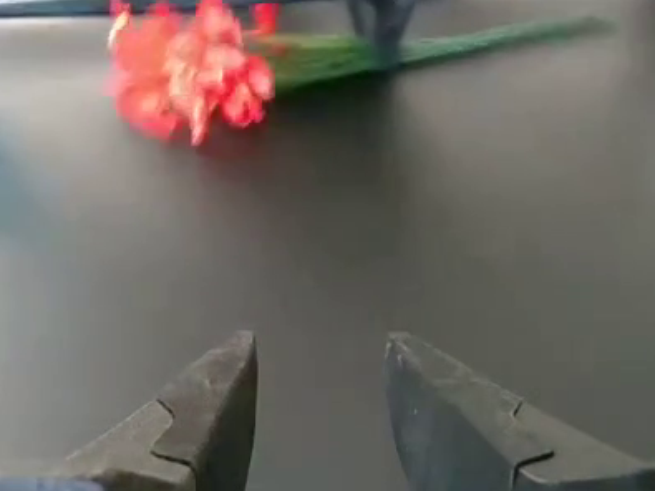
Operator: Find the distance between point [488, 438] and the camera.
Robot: It's 2.6 in away.
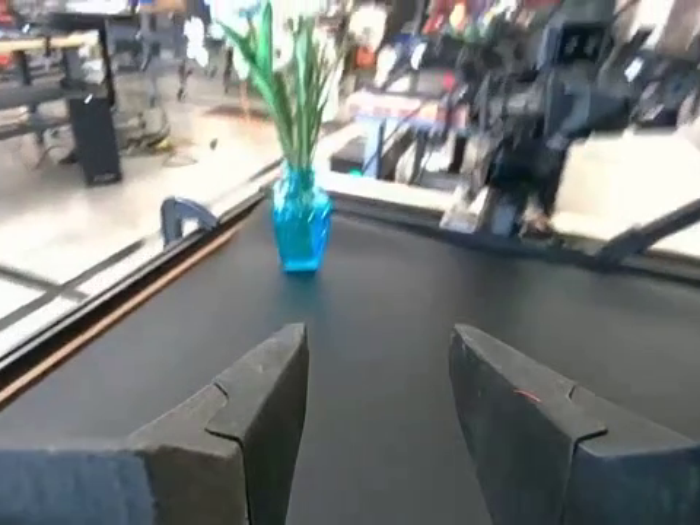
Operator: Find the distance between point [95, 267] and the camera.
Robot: It's 87.8 in away.
